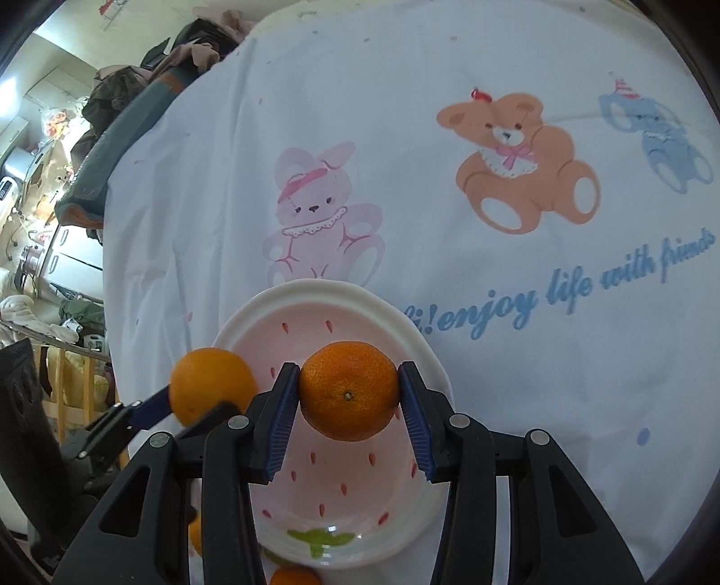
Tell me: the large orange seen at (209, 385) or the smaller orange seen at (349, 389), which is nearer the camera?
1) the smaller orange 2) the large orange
1)
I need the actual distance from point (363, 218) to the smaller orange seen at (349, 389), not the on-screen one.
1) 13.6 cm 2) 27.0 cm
1)
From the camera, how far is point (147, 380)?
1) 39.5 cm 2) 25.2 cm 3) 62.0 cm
2)
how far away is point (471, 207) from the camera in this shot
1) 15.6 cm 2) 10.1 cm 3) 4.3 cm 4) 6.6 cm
1)
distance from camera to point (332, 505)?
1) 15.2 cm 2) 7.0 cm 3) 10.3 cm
1)
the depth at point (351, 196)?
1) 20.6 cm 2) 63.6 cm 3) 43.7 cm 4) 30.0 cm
1)
